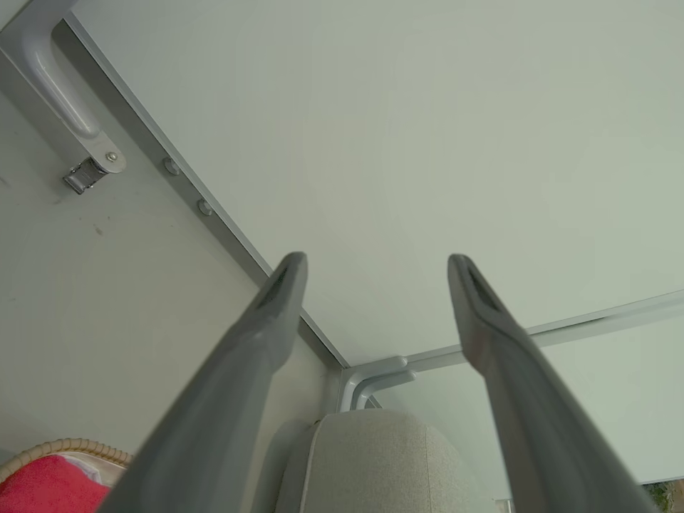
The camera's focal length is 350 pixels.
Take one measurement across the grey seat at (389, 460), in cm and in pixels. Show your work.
Physical size ≈ 32.9 cm
Endpoints: (288, 460), (460, 460)
Size in pixels = 460 − 288 = 172 px
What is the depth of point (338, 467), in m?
0.595
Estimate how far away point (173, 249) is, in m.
0.642
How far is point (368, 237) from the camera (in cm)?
69.8
